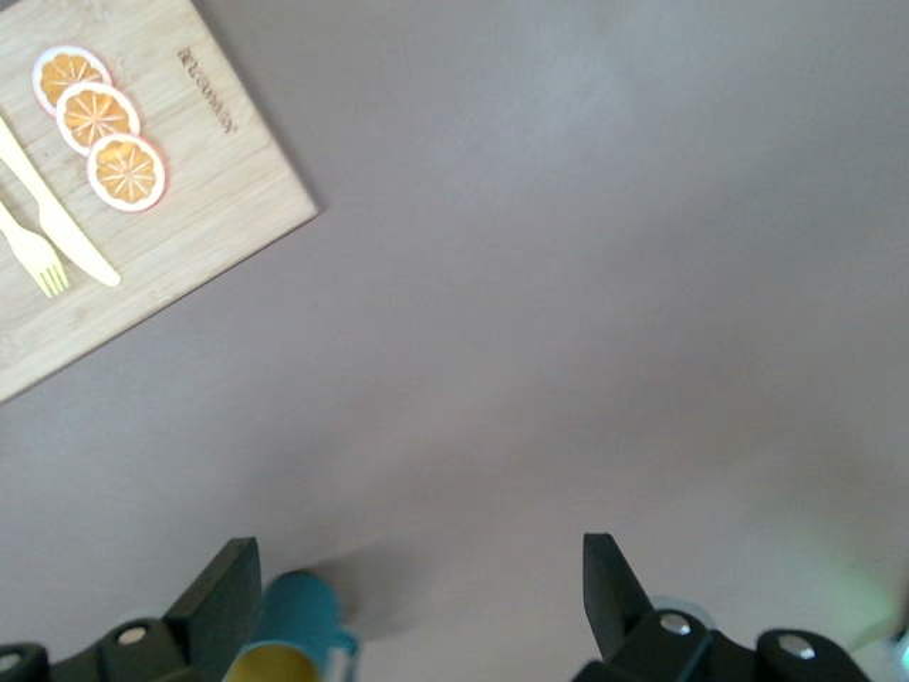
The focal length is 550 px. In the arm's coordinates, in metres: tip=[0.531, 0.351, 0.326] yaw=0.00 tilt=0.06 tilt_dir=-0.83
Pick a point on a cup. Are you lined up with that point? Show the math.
Cup: at (298, 631)
Where the gripper would land: (427, 352)
Offset right in the image ≈ -0.103 m
Offset up in the image ≈ -0.204 m
Image right, in the arm's axes = (cos(yaw), sin(yaw)) = (cos(0.00), sin(0.00)) = (1.000, 0.000)
Image up, in the arm's axes = (-sin(yaw), cos(yaw)) = (0.000, 1.000)
Move = offset right * image right + offset up * image up = -0.103 * (1.000, 0.000) + (-0.204) * (0.000, 1.000) = (-0.103, -0.204) m
Goal = tip + move = (0.531, 0.351) + (-0.103, -0.204) = (0.428, 0.147) m
Length of the move = sqrt((-0.103)^2 + (-0.204)^2) = 0.229 m
Lined up (within 0.02 m)? 0.229 >= 0.02, so no
